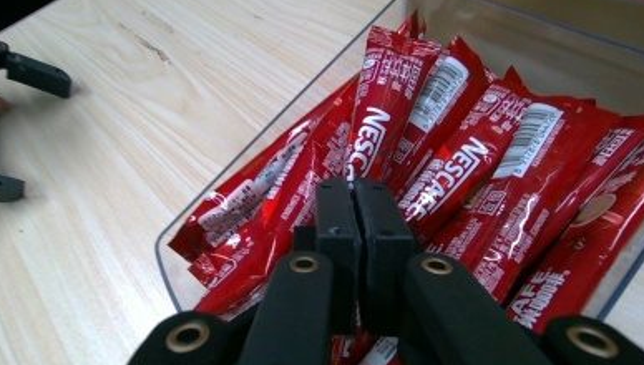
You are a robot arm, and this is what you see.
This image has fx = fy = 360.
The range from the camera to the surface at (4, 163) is 25.9 cm.
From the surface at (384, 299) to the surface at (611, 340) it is 3.7 cm.
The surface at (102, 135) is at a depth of 25.7 cm.
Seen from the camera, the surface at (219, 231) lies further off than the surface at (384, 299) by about 5.8 cm.
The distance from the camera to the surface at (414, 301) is 6.6 cm.
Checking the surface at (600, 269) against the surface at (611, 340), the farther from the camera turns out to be the surface at (600, 269).
